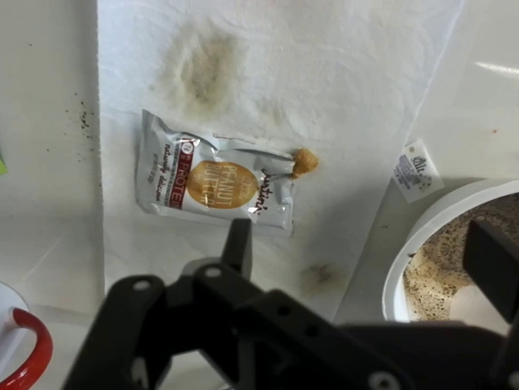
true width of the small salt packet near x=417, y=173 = 1 inch.
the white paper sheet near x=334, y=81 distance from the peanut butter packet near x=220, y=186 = 4 inches.
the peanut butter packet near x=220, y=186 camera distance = 10 inches.
